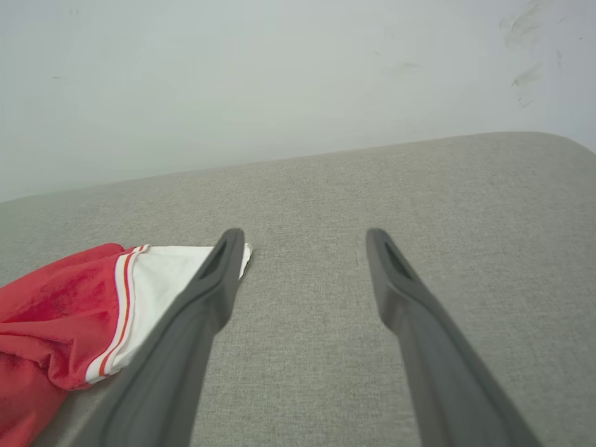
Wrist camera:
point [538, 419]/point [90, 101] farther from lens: Point [90, 101].
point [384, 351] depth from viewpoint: 0.22 meters.
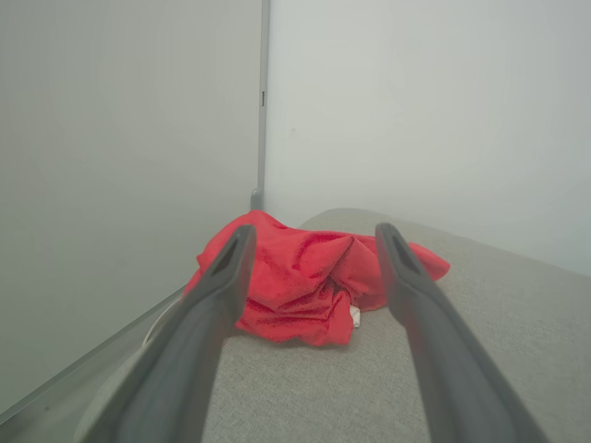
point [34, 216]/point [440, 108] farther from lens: Point [440, 108].
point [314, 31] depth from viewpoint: 0.68 meters.
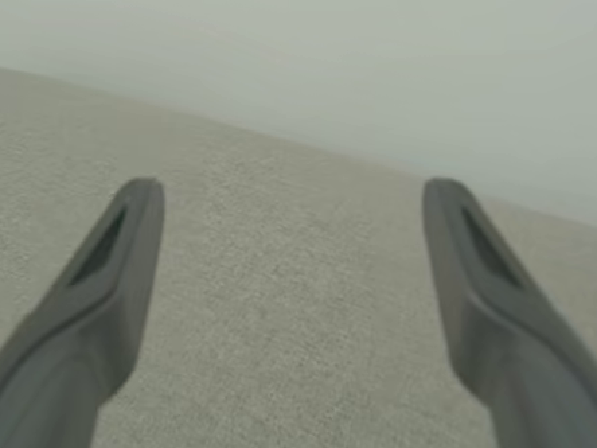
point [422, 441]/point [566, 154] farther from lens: Point [566, 154].
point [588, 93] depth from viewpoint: 0.54 meters.
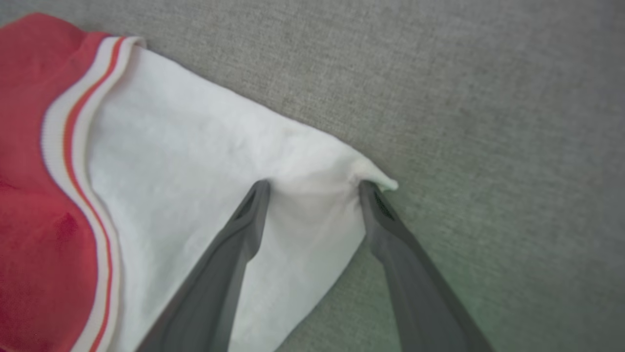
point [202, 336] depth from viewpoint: 0.05 meters.
